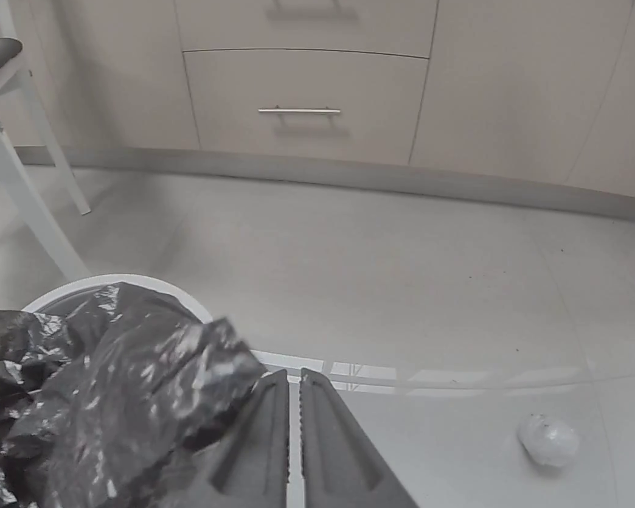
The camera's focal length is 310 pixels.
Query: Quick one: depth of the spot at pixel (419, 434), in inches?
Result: 15.8
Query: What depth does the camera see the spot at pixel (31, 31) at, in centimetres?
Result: 42.1
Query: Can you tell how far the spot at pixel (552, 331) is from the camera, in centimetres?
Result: 50.6
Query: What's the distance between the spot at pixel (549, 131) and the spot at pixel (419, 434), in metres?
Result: 0.589
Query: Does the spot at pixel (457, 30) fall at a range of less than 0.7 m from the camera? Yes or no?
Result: yes
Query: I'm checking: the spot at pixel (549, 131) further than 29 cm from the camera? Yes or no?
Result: yes
